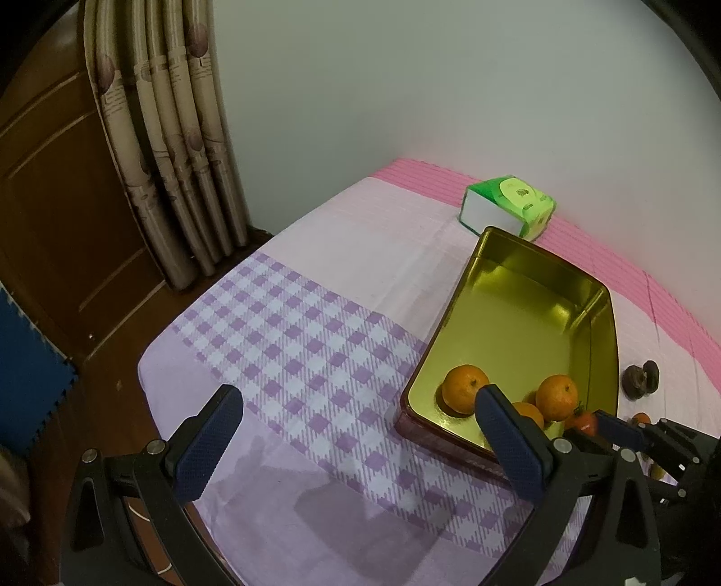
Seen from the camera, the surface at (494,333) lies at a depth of 24.8 cm.
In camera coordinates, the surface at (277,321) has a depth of 25.7 cm.
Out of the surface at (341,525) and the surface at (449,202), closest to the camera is the surface at (341,525).
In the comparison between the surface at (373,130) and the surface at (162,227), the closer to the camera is the surface at (373,130).
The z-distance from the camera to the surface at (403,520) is 15.0 cm.
